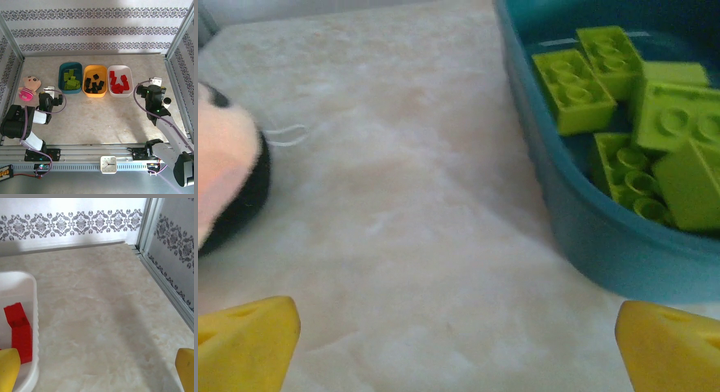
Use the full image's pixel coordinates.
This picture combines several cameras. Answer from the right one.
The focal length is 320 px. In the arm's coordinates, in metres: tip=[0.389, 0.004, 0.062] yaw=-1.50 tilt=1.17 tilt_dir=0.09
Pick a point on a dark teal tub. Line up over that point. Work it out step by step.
Dark teal tub: at (606, 245)
Spot straight below the gripper: (463, 361)
Offset right in the image ≈ 0.051 m
Offset up in the image ≈ 0.022 m
Image right, in the arm's axes = (cos(yaw), sin(yaw)) = (cos(-1.50), sin(-1.50)) = (0.071, -0.997)
Image up, in the arm's axes = (-sin(yaw), cos(yaw)) = (0.997, 0.071)
Move = offset right × image right + offset up × image up = 0.051 × (0.071, -0.997) + 0.022 × (0.997, 0.071) = (0.026, -0.049) m
Goal = tip + move = (0.389, 0.004) + (0.026, -0.049) = (0.415, -0.045) m
Length of the move = √(0.026² + (-0.049)²) = 0.055 m
Lined up already (within 0.02 m)? 0.055 ≥ 0.02, so no
